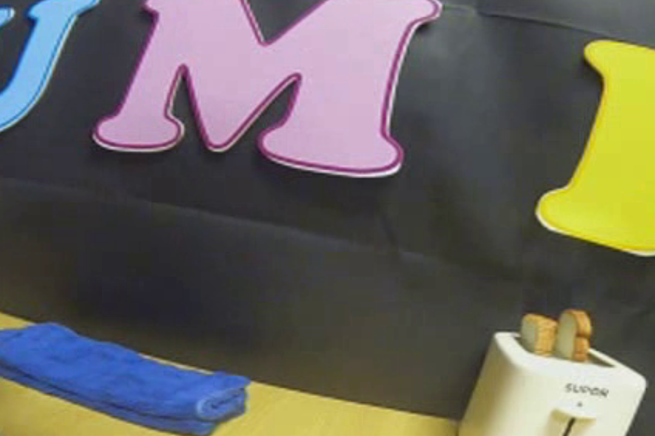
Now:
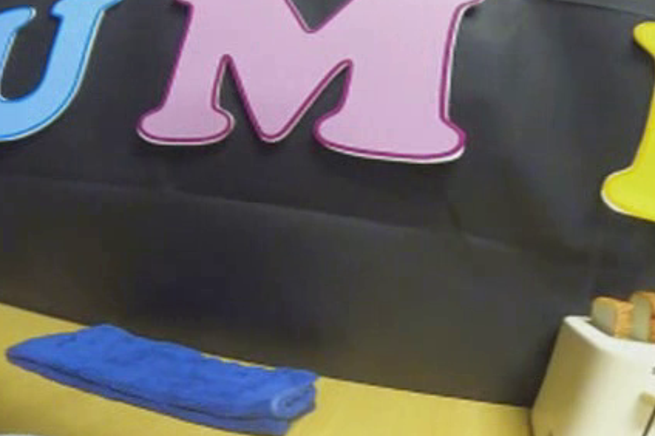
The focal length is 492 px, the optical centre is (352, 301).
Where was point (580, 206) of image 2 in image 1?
[514, 223]
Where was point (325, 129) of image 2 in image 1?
[269, 140]
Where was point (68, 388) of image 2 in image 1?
[8, 382]
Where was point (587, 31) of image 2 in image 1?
[539, 49]
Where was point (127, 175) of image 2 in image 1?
[80, 178]
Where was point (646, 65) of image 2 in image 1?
[594, 84]
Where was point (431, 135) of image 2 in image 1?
[370, 149]
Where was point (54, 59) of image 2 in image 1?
[25, 61]
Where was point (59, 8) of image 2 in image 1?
[36, 10]
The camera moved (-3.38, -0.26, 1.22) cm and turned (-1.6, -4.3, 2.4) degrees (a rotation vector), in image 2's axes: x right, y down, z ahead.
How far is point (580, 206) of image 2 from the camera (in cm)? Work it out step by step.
Match in image 1: (514, 223)
Lens distortion: too large to triangulate
Estimated depth ≈ 48.1 cm
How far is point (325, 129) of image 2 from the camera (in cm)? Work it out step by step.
Match in image 1: (269, 140)
Lens distortion: too large to triangulate
Estimated depth ≈ 51.9 cm
